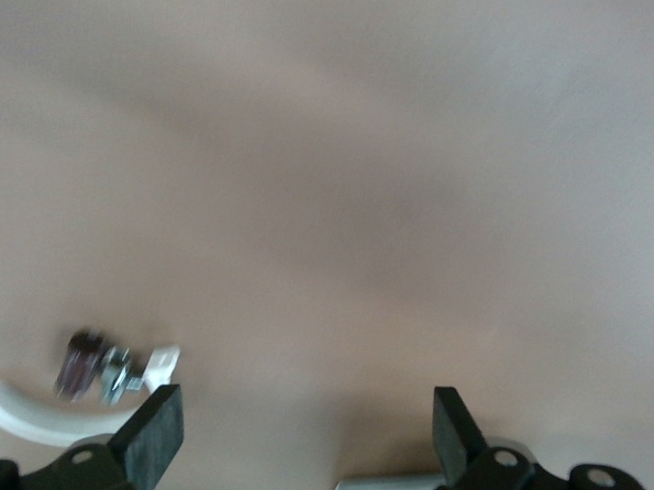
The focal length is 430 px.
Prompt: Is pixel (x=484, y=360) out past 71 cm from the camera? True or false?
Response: false

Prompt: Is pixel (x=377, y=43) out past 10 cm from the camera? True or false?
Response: true

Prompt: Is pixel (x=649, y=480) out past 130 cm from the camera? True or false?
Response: false

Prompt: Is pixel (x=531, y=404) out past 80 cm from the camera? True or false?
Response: false

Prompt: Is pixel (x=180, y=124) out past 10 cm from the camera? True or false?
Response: true

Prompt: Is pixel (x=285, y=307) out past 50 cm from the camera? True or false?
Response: false

